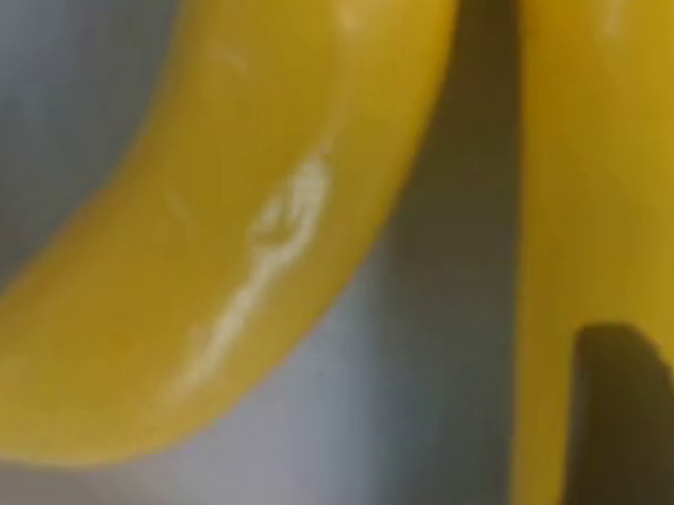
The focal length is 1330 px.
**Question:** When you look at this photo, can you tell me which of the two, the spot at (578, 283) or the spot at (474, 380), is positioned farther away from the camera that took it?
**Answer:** the spot at (474, 380)

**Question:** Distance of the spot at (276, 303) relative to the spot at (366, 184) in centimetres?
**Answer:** approx. 2.0 cm

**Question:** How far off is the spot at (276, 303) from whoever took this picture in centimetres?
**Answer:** approx. 17.5 cm

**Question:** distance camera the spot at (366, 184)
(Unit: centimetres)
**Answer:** approx. 17.2 cm

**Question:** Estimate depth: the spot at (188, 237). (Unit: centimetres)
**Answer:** approx. 17.2 cm

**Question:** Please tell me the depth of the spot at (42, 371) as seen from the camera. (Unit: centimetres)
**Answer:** approx. 17.8 cm

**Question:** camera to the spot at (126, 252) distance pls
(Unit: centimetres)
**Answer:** approx. 17.4 cm

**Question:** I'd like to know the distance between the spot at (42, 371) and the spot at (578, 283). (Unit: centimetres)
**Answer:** approx. 7.1 cm

